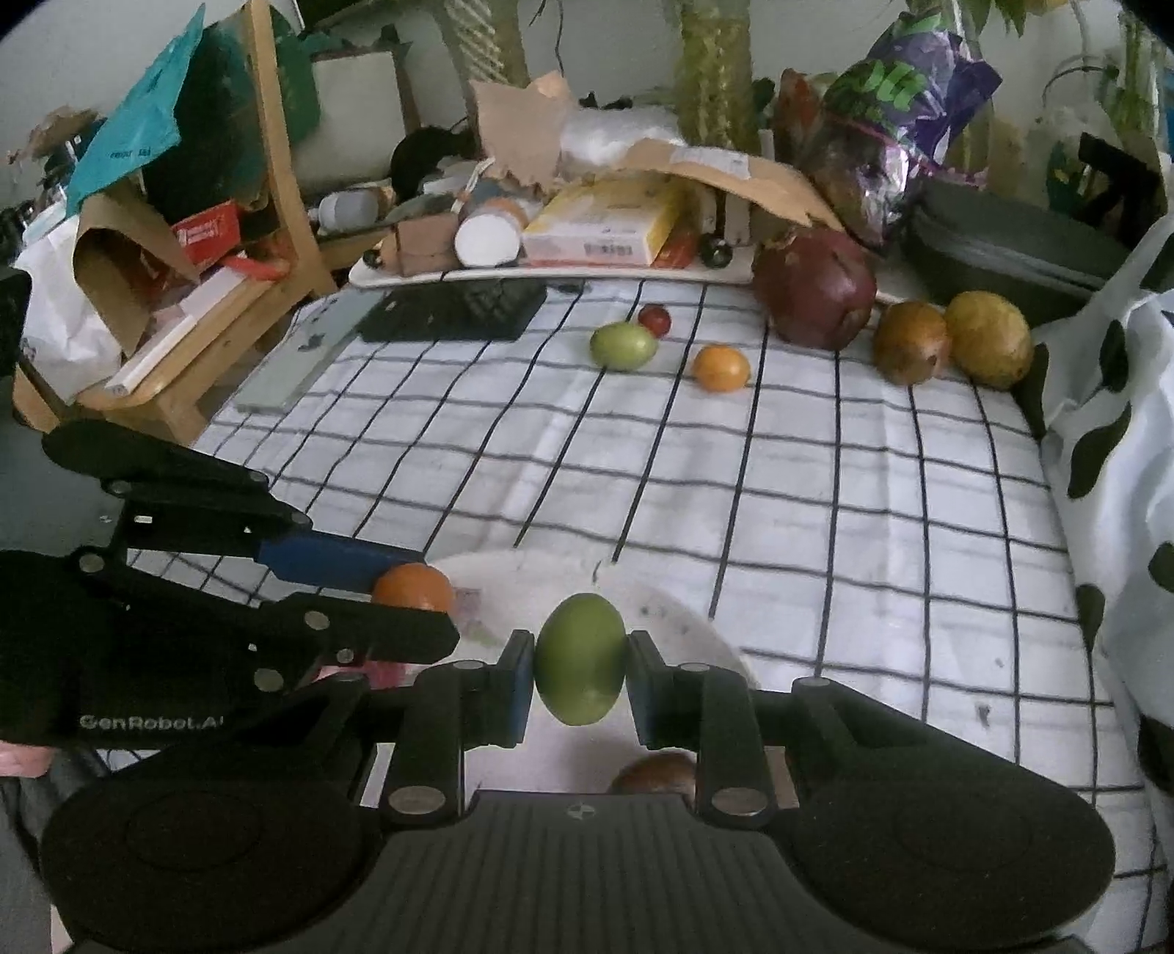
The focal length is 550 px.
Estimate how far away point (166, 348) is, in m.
0.582
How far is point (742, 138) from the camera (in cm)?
39.1
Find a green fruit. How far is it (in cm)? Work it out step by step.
Position in the image: (579, 659)
Edge pixels: (575, 726), (585, 593)
Apparent size = sqrt((585 - 575)^2 + (726 - 593)^2) = 133 px
Actual size: about 3.6 cm
Depth = focal length * actual size / apparent size = 550 * 3.6 / 133 = 14.9 cm
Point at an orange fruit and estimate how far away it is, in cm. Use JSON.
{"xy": [722, 368], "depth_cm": 28.1}
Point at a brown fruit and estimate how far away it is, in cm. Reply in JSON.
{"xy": [654, 775], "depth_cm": 15.5}
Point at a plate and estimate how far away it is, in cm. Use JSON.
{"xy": [683, 617], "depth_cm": 18.4}
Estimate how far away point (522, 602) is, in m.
0.213
